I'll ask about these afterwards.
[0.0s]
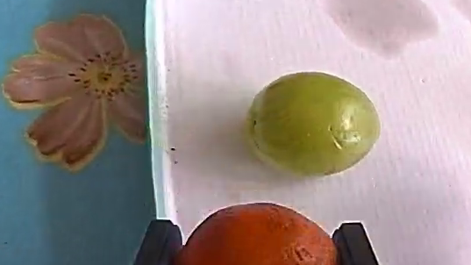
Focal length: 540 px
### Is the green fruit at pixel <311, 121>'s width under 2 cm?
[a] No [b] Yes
a

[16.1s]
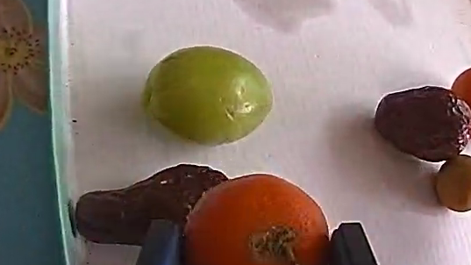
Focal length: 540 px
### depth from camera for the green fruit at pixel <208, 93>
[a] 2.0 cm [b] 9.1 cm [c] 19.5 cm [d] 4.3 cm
c

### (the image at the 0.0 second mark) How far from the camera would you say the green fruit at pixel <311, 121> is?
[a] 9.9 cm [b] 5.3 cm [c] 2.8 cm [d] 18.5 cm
d

